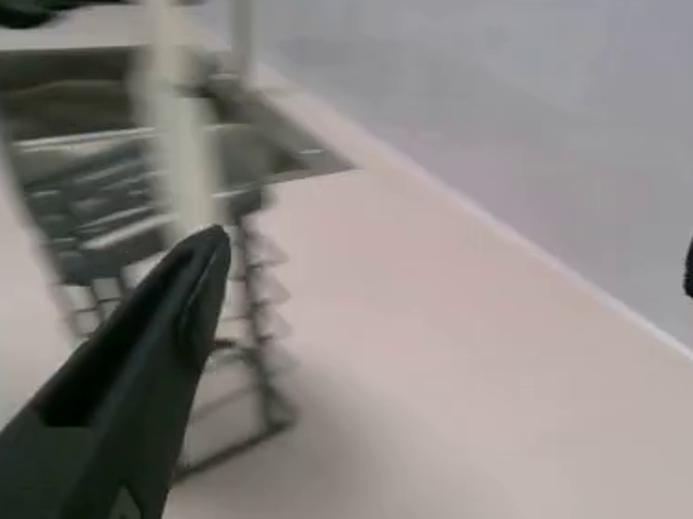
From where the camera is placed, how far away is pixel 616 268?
1.963 feet

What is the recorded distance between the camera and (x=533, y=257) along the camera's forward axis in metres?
0.655

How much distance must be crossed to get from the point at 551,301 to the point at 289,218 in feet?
0.985

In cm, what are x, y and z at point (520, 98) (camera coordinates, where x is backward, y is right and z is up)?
(-67.0, 19.8, 18.3)

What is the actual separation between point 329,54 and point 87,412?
3.297 ft

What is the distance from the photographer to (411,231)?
0.679 meters

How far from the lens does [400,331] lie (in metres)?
0.552

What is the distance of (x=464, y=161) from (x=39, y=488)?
0.739m

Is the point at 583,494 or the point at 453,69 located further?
the point at 453,69

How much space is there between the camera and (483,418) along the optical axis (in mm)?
470

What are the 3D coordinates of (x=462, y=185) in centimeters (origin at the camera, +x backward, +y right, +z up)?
(-78.5, 15.4, 9.7)

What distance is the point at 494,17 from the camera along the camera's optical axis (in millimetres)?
670

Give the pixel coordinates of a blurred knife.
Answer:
(174, 113)

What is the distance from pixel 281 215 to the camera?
0.701 m

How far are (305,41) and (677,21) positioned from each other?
0.718 meters

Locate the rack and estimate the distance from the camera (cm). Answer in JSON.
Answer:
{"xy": [148, 222], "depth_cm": 35.1}

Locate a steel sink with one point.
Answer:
[91,80]

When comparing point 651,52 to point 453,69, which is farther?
point 453,69

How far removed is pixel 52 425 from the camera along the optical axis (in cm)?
8.0

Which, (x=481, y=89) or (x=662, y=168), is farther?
(x=481, y=89)
